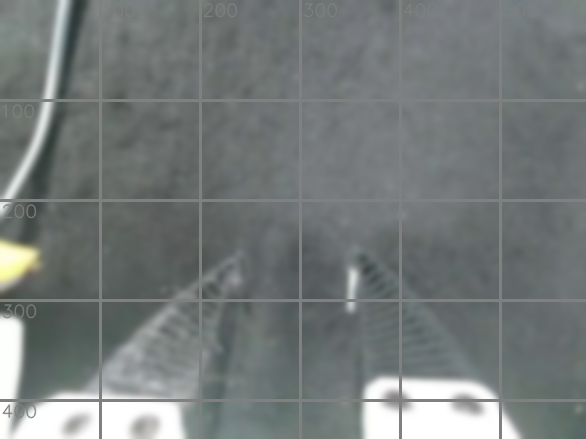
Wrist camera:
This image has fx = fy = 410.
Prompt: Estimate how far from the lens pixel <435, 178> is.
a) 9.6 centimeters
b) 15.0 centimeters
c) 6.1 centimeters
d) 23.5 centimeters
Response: b

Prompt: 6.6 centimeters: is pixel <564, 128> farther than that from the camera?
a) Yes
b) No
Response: a

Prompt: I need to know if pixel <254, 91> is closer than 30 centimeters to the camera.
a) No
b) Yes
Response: b

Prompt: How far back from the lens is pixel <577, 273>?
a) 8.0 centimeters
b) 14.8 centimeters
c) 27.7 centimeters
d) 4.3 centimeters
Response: b

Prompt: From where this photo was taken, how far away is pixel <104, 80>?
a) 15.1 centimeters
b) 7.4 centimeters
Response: a

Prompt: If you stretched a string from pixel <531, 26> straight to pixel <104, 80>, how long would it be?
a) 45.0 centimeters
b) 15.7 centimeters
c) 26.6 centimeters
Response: b

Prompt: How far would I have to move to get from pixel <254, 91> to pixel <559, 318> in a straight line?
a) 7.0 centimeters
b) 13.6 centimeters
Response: b

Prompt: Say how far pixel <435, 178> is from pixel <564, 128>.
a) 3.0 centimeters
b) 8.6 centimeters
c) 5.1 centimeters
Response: c

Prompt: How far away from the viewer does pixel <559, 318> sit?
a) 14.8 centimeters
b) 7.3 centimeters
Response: a

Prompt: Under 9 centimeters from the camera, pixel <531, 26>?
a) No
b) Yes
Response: a

